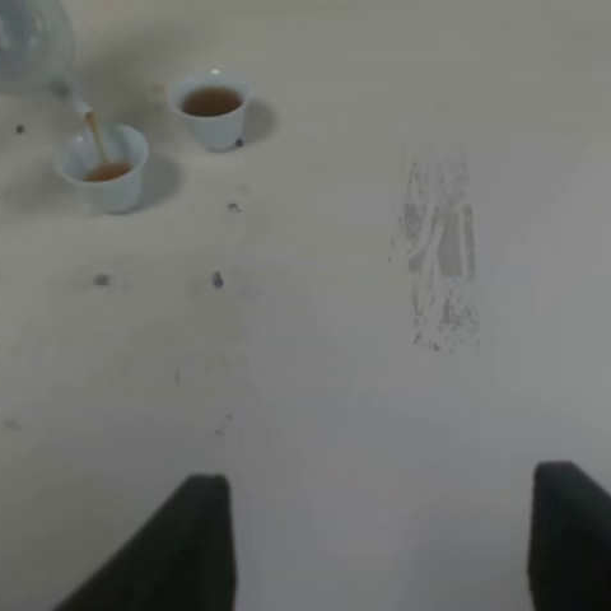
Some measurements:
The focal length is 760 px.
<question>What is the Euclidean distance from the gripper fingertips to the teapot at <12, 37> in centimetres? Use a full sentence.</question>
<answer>The teapot at <12, 37> is located 43.3 cm from the end effector's fingertips.</answer>
